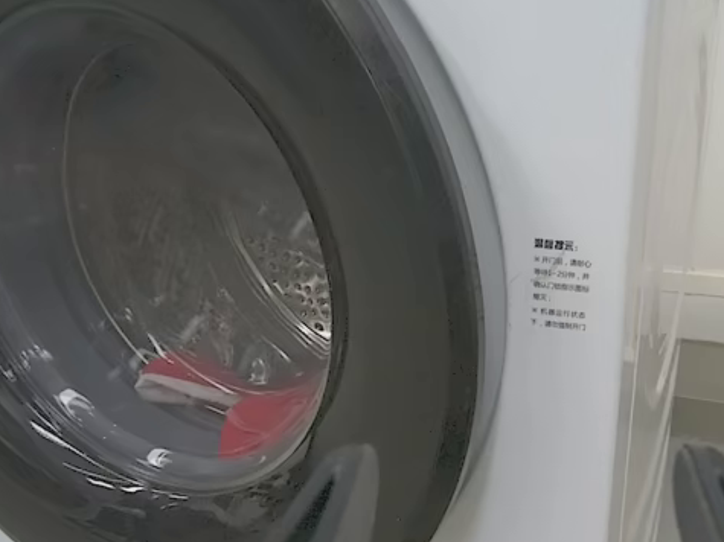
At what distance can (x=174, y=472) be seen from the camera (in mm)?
557

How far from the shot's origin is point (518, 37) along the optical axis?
1.153 ft

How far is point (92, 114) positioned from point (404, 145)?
0.302 metres

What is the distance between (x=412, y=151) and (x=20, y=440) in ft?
1.286

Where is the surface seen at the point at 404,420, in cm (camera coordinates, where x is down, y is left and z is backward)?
(7.7, -2.0, -38.0)

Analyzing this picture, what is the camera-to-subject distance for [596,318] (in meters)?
0.364

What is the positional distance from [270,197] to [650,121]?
25.1 centimetres

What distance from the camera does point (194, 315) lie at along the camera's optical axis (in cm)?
60.1

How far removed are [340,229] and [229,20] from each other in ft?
0.346

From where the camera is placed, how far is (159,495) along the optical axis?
53.8 centimetres

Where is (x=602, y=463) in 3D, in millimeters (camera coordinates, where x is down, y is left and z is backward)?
(103, -128, -381)

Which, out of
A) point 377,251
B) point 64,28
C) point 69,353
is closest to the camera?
point 377,251

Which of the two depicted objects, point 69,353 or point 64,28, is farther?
point 69,353

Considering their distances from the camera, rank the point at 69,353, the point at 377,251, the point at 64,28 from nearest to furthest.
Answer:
the point at 377,251 < the point at 64,28 < the point at 69,353

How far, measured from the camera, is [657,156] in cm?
36.7

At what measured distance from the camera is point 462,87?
370mm

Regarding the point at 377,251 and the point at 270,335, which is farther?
the point at 270,335

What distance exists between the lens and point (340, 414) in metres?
0.415

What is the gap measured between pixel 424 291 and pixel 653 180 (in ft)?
0.430

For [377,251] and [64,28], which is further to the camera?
[64,28]

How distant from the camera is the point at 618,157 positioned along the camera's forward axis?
34.2cm

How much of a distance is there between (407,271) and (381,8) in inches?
4.46

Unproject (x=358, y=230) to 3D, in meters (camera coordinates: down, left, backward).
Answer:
(-0.019, 0.001, -0.374)
